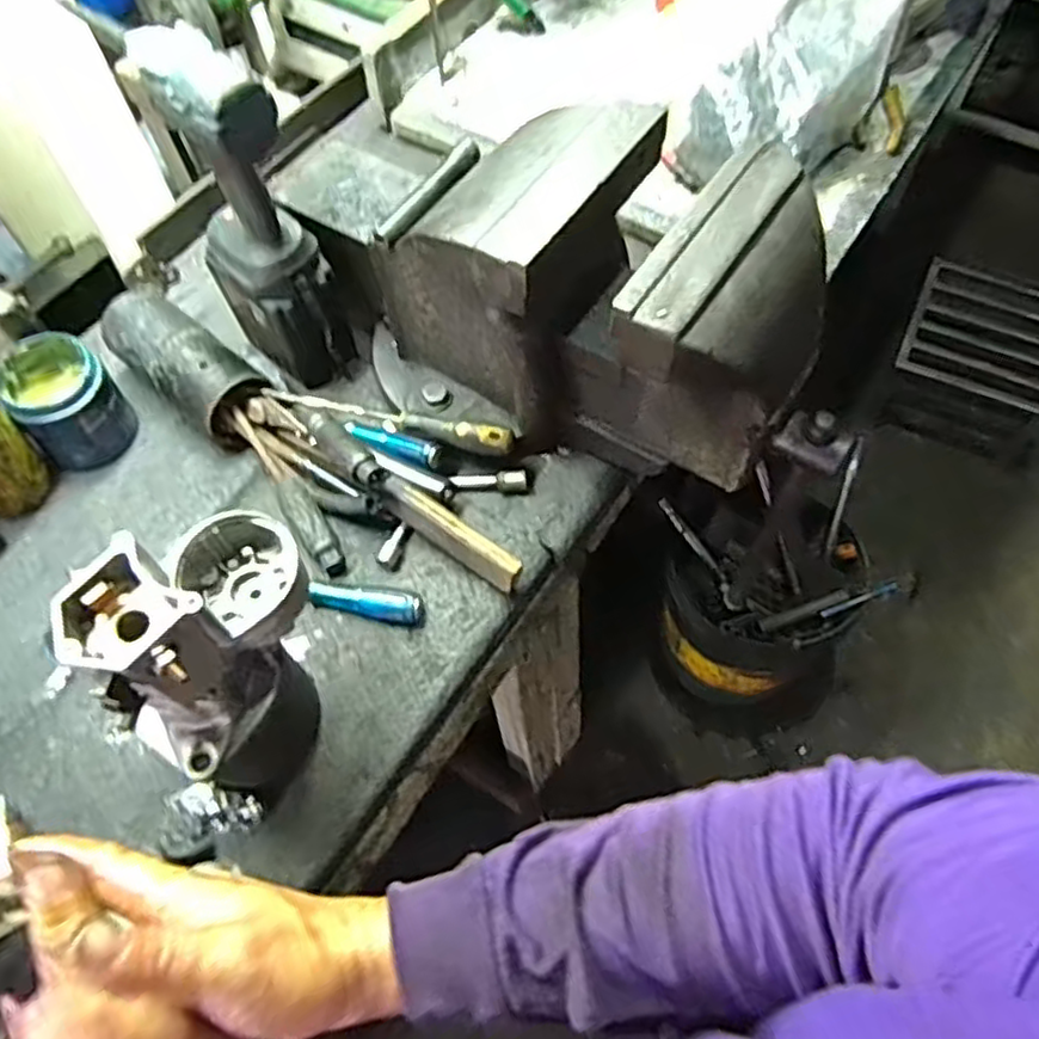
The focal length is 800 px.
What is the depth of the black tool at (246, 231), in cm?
71.2
